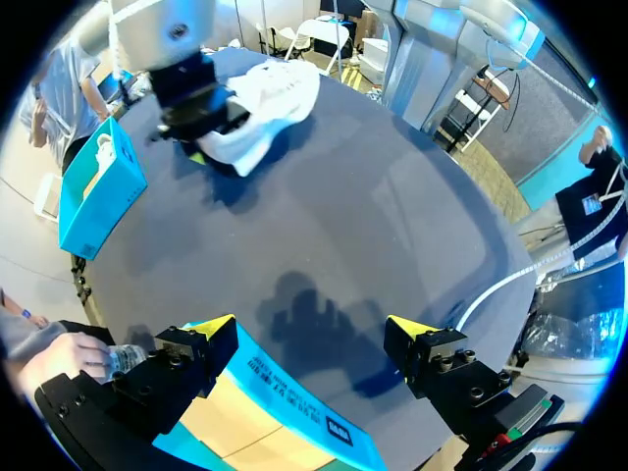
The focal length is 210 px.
**Find the depth of the spot at 391,98. Tell me briefly.**
I'd say 706 millimeters.

**Which is further off, the spot at 165,278 or the spot at 465,178? Tell me briefly.**
My answer is the spot at 465,178.

**Does the spot at 192,158 appear closer to the camera than the spot at 245,379 in this picture? (yes/no)**
no

**From where this photo was taken, how far away is the spot at 296,166? Tell me briefly.**
Roughly 419 millimeters.

**What depth does the camera see the spot at 268,160 at? Tell me briefly.**
About 422 millimeters from the camera.

**I'm wondering how far the spot at 268,160 is from the spot at 391,98. Tell me briefly.**
I get 688 millimeters.

